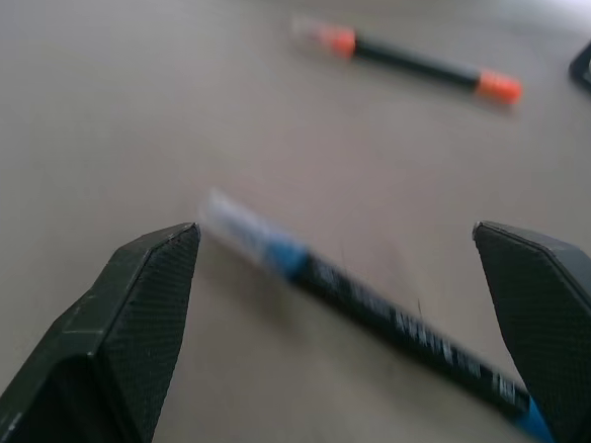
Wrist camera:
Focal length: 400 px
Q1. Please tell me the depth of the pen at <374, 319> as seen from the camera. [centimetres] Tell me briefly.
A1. Close to 11.7 centimetres.

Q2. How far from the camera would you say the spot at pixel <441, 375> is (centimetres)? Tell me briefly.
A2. I'd say 11.8 centimetres.

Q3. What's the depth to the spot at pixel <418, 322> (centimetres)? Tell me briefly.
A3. The spot at pixel <418, 322> sits about 11.9 centimetres away.

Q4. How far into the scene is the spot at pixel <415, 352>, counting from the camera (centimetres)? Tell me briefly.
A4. Around 11.7 centimetres.

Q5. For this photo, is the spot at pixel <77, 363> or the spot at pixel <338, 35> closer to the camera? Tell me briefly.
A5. The spot at pixel <77, 363> is in front.

